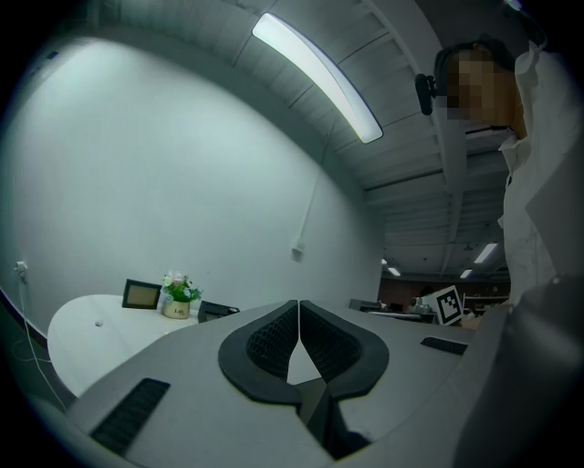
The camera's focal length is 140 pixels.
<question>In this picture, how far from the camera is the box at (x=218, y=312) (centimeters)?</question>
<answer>Around 54.4 centimeters.</answer>
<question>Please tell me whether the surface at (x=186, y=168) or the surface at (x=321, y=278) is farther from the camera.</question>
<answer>The surface at (x=321, y=278).</answer>
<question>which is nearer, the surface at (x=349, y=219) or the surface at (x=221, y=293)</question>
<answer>The surface at (x=221, y=293).</answer>
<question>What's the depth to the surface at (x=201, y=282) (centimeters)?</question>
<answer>Around 64.1 centimeters.</answer>
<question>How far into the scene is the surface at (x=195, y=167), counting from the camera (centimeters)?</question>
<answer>Around 65.5 centimeters.</answer>
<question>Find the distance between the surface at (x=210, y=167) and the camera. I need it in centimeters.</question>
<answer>Around 70.9 centimeters.</answer>
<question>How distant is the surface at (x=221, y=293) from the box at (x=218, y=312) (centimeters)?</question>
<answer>Around 17.0 centimeters.</answer>
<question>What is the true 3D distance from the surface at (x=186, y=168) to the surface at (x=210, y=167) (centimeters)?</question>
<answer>Around 13.9 centimeters.</answer>
